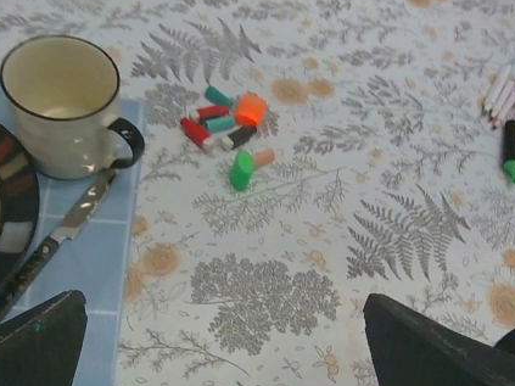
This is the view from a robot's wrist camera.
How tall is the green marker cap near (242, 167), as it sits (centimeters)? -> It's 3.0 cm tall.
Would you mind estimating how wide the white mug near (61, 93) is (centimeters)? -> About 8.3 cm, judging by the image.
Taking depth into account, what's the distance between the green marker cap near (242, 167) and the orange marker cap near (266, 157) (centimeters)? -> Somewhere around 4.6 cm.
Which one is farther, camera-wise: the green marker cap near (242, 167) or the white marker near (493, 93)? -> the white marker
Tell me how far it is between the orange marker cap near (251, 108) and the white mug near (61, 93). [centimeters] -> Somewhere around 18.6 cm.
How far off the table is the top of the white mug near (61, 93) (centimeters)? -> Its top is 8.8 cm up.
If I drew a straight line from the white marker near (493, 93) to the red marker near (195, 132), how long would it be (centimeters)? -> Looks like 38.6 cm.
